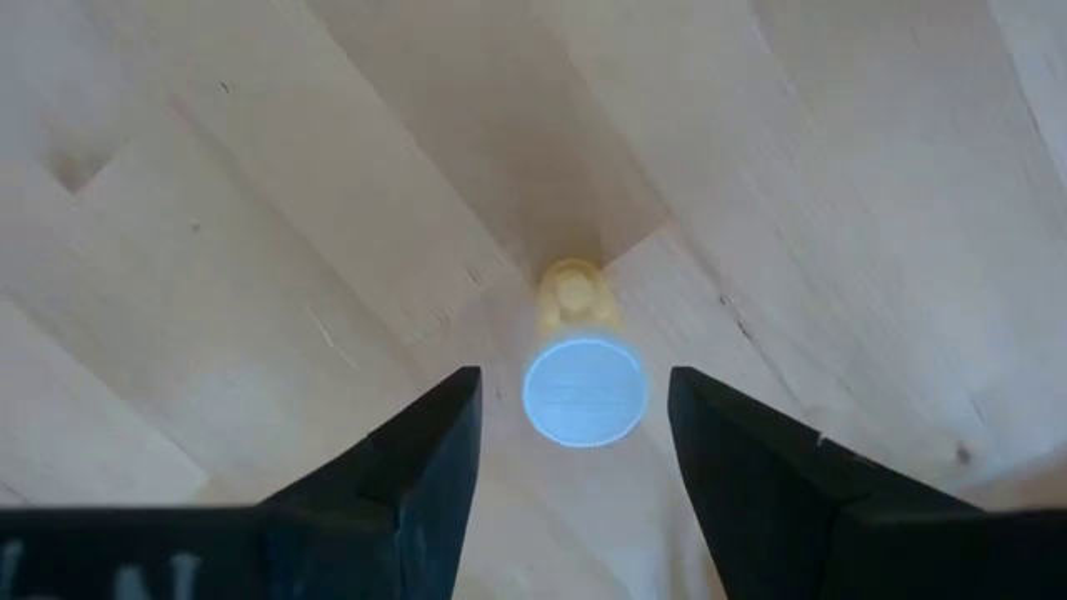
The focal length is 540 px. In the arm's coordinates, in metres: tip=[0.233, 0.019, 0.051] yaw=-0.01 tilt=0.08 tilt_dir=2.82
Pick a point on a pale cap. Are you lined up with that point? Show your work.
Pale cap: at (582, 395)
Spot straight below the gripper: (581, 388)
Error right in the image ~ 0.001 m
Error up in the image ~ -0.002 m
Image right, in the arm's axes = (cos(yaw), sin(yaw)) = (cos(-0.01), sin(-0.01)) = (1.000, -0.010)
Image up, in the arm's axes = (-sin(yaw), cos(yaw)) = (0.010, 1.000)
Move = error right * image right + error up * image up = 0.001 * (1.000, -0.010) + (-0.002) * (0.010, 1.000) = (0.001, -0.002) m
New position = tip + move = (0.233, 0.019) + (0.001, -0.002) = (0.234, 0.017) m
Distance to move = sqrt(0.001**2 + (-0.002)**2) = 0.002 m
Lined up (within 0.02 m)? 0.002 < 0.02, so yes
